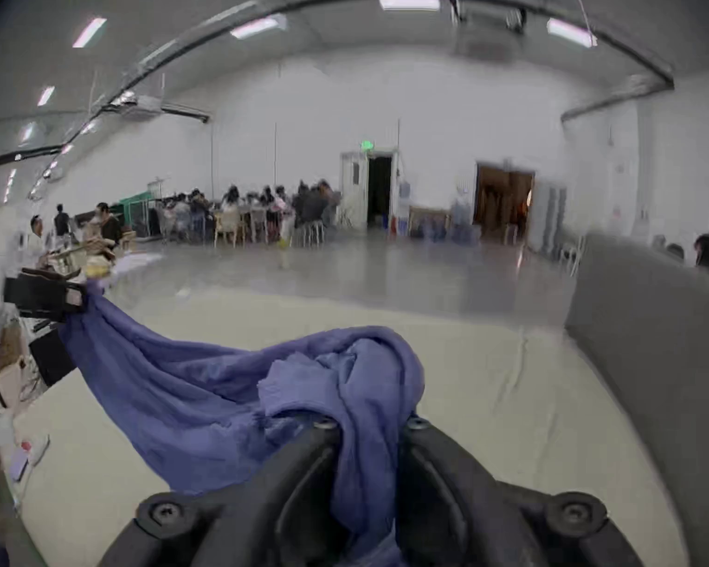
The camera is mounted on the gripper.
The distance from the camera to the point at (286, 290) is 3.059 metres.
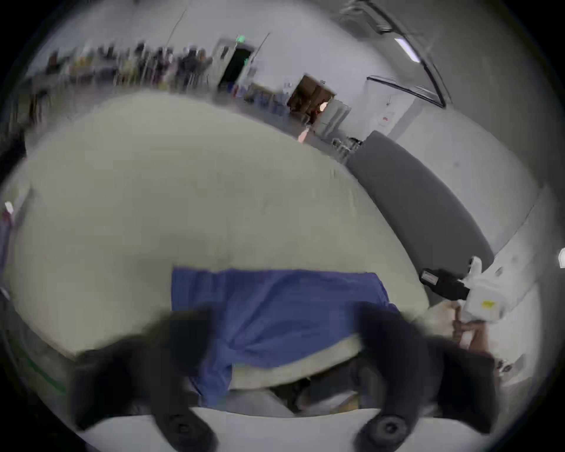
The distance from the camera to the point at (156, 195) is 0.280 metres.
